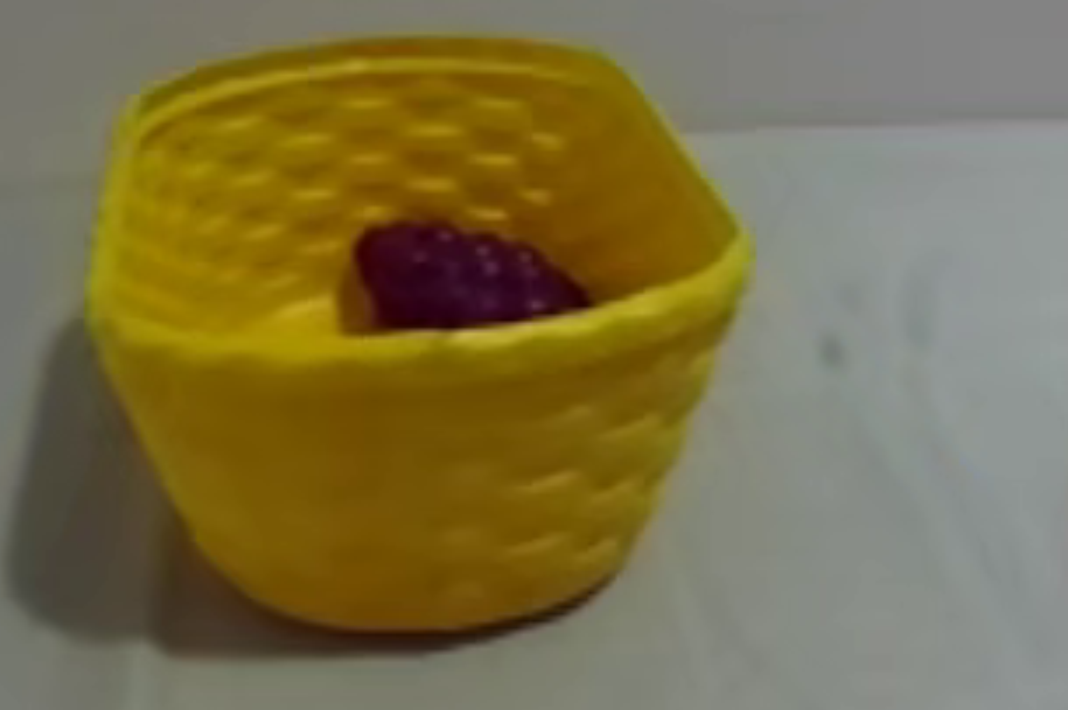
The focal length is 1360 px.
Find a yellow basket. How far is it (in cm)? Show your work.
Location: (407, 470)
Opposite edges: (92, 335), (723, 335)
Span in pixels = 723 − 92 = 631 px
True span ≈ 16.7 cm
Depth = focal length × true span / span in pixels = 1360 × 16.7 / 631 = 36.0 cm
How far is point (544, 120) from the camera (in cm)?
49.4
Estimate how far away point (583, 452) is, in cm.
36.2
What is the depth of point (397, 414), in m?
0.34
